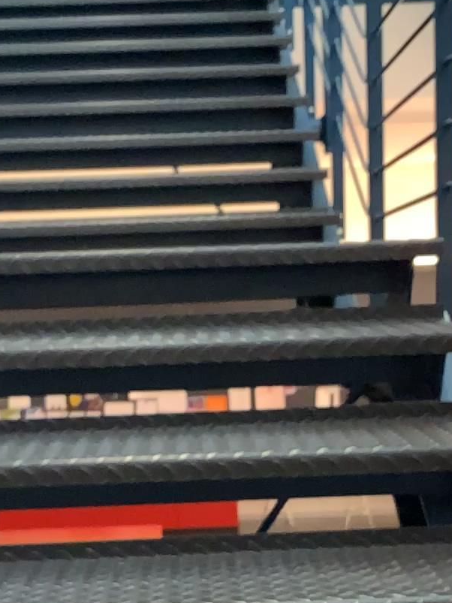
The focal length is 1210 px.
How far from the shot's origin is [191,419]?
2.21m

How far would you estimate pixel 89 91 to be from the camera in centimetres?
503

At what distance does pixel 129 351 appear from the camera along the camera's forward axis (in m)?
2.39

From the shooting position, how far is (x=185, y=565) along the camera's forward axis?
173 centimetres

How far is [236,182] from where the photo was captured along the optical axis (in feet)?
14.3

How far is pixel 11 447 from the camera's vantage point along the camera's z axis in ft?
6.80

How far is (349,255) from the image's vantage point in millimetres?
2713

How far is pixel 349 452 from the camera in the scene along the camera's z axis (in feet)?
6.76

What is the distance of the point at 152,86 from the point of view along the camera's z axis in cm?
504
